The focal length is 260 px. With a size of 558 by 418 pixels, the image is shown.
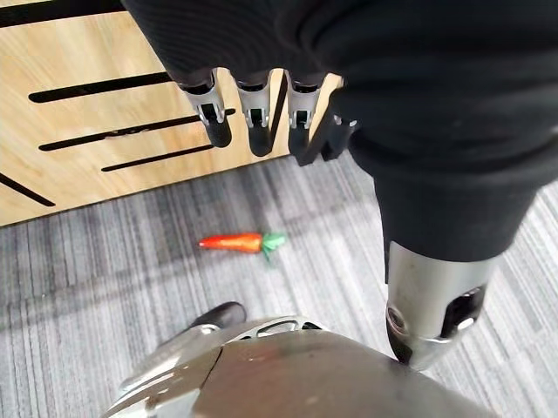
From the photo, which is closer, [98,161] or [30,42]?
[30,42]

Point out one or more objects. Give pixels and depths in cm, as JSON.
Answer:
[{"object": "floor", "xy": [105, 279], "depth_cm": 55.7}, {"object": "counter", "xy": [79, 112], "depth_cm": 33.8}, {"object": "carrot", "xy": [233, 244], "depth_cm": 60.4}]

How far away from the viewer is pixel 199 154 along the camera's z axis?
51.3 centimetres

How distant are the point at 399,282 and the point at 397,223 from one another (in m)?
0.02

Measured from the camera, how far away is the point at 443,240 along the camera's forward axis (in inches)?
2.65

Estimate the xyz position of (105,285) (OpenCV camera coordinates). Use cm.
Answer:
(-37.7, 14.3, 55.3)

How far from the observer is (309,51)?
0.212 feet

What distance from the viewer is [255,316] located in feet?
1.87

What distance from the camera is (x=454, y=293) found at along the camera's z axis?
0.08m

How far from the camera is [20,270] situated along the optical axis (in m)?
0.54

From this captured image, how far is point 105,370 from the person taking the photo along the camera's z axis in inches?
19.82

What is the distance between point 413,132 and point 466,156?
0.01 m

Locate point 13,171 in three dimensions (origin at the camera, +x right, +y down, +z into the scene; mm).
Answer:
(-399, -65, 384)

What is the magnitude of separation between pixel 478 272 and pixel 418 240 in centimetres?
1.8

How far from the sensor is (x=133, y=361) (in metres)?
0.52

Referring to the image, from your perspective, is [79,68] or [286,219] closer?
[79,68]

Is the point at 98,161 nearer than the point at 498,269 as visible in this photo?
Yes

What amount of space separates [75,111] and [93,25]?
0.402ft
